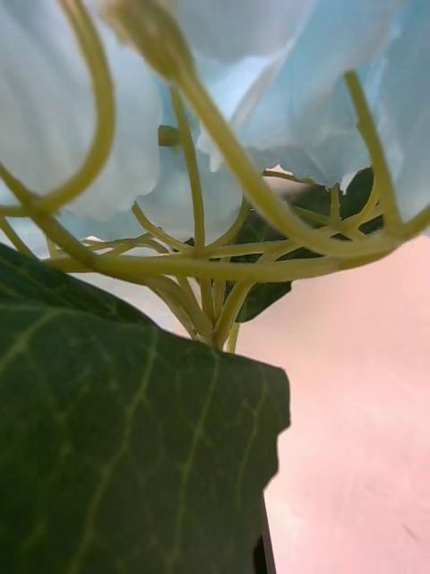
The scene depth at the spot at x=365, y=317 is 14.3 cm.
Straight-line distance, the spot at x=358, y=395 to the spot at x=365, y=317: 3.4 cm.
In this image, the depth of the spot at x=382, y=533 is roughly 15.1 cm.
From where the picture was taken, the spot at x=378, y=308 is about 14.2 cm away.
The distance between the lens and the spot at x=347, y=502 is 15.4 cm.
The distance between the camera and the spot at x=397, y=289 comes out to 13.9 cm.
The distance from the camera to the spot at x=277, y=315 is 15.4 cm.
